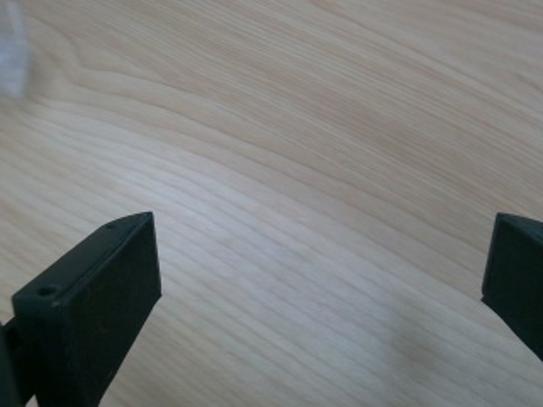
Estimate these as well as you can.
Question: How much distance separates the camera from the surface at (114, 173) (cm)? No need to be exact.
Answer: Around 16 cm

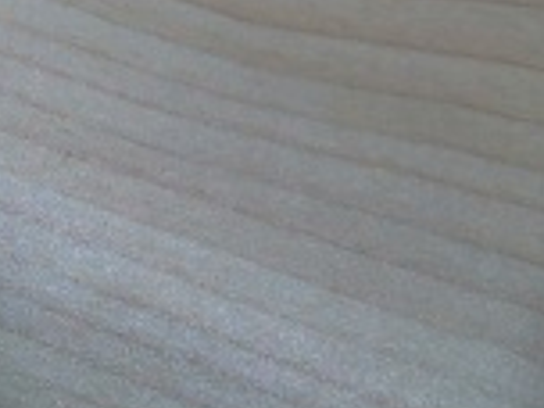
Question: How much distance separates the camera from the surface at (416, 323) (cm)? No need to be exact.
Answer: Around 10 cm

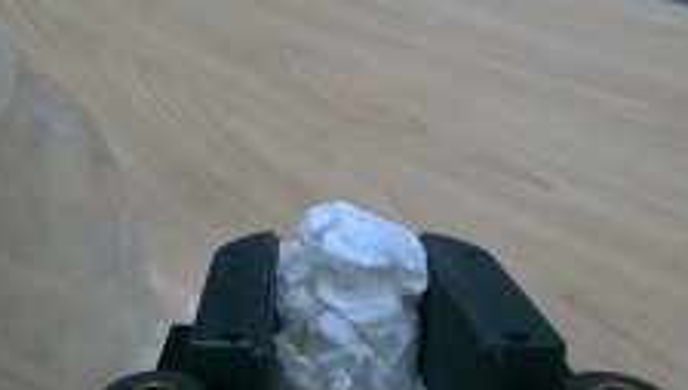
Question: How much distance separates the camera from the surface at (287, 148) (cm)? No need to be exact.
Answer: Around 35 cm

